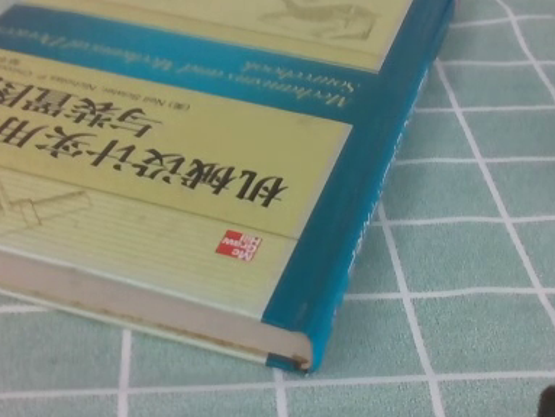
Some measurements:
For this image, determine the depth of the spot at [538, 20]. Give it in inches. The camera is 18.8 in from the spot at [538, 20].
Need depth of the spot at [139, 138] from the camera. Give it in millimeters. 342 mm.
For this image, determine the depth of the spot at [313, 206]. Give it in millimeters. I'd estimate 314 mm.
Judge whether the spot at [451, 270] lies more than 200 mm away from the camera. yes
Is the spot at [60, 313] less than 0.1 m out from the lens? no
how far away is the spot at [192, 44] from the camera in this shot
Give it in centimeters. The camera is 40.0 cm from the spot at [192, 44].
